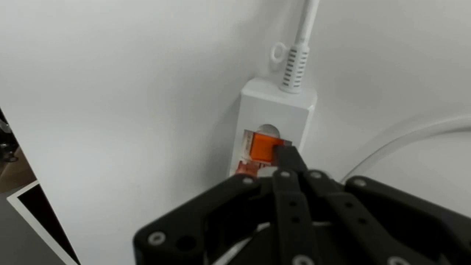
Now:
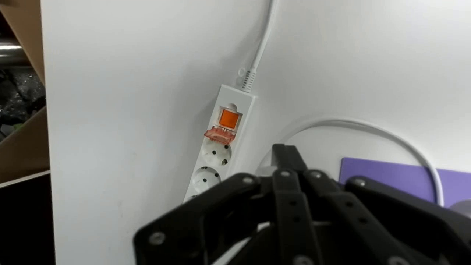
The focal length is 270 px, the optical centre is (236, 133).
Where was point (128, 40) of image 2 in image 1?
[74, 20]
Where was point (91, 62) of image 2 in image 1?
[38, 65]
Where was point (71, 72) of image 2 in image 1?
[21, 84]
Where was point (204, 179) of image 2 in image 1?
hidden
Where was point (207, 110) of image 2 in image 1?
[226, 123]
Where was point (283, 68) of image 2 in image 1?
[369, 28]
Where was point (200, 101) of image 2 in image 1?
[213, 110]
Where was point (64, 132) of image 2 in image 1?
[45, 165]
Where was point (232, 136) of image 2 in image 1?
hidden
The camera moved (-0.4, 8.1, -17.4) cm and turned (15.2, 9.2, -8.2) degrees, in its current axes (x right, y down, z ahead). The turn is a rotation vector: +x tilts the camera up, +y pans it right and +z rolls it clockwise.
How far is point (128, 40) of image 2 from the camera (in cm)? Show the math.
In image 1: (74, 20)
Lens distortion: small
Without the rotation = (74, 20) rotated by (-15.2, -9.2, 8.2) degrees = (40, 65)
Shift in x = 40 − 128 = -88 px
Pixels from centre = 40 − 236 = -196 px
Depth = (focal length × move right − pixels from centre × move ahead) ÷ shift = (270 × (-0.4) − (-196) × (-17.4)) ÷ (-88) = (-108 − 3410.4) ÷ (-88) = -3518.4 ÷ (-88) = 40.0 cm
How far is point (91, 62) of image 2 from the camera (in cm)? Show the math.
In image 1: (38, 65)
Lens distortion: small
Without the rotation = (38, 65) rotated by (-15.2, -9.2, 8.2) degrees = (-17, 101)
Shift in x = -17 − 91 = -108 px
Pixels from centre = -17 − 236 = -253 px
Depth = (focal length × move right − pixels from centre × move ahead) ÷ shift = (270 × (-0.4) − (-253) × (-17.4)) ÷ (-108) = (-108 − 4402.2) ÷ (-108) = -4510.2 ÷ (-108) = 41.8 cm
